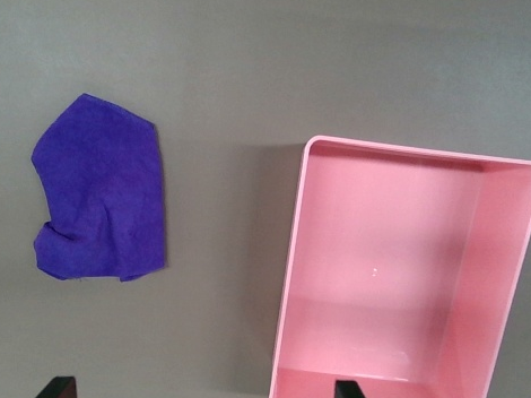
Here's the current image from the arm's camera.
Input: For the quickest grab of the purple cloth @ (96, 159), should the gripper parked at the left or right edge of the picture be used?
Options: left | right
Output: left
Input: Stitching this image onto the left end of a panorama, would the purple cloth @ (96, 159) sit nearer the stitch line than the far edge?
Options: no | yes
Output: no
